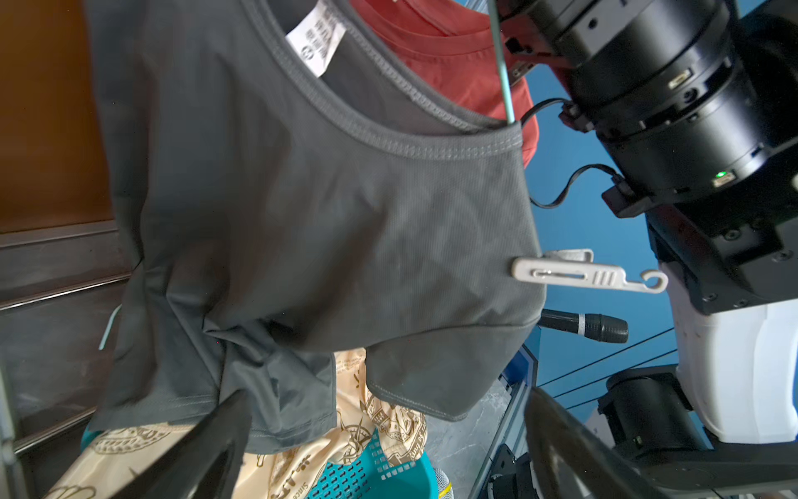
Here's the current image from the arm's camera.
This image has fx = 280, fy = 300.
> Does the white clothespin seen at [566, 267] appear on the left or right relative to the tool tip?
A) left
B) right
B
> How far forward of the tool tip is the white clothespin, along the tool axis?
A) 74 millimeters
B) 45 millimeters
A
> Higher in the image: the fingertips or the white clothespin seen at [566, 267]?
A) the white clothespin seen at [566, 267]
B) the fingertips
A
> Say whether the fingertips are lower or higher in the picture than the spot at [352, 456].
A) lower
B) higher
B
